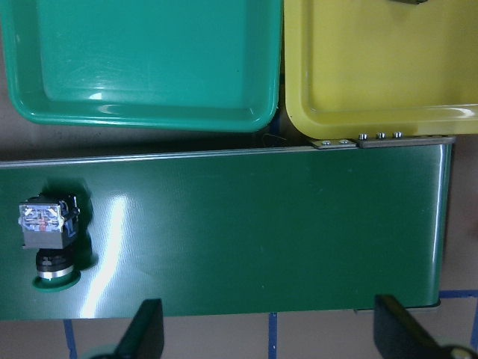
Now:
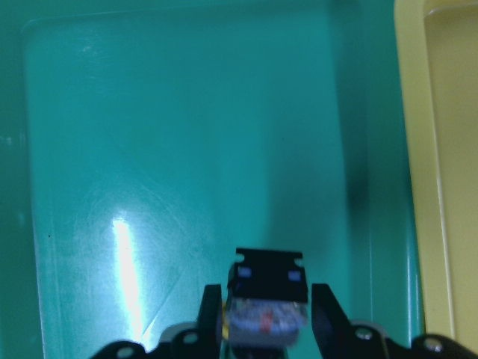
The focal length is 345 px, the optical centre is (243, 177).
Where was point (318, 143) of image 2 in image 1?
out of view
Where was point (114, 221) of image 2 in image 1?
out of view
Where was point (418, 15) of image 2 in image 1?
out of view
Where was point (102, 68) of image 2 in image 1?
out of view
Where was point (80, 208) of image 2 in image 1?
out of view
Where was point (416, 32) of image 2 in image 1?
out of view
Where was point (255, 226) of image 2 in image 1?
out of view
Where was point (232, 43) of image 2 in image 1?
out of view
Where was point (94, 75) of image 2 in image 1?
out of view
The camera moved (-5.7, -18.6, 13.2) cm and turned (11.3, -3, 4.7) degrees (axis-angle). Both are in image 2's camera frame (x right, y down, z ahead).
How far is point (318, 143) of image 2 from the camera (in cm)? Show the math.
Match in image 1: out of view, so can't triangulate
Estimated depth: about 20.8 cm
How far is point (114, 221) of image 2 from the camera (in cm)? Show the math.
Match in image 1: out of view, so can't triangulate
Estimated depth: about 21.8 cm
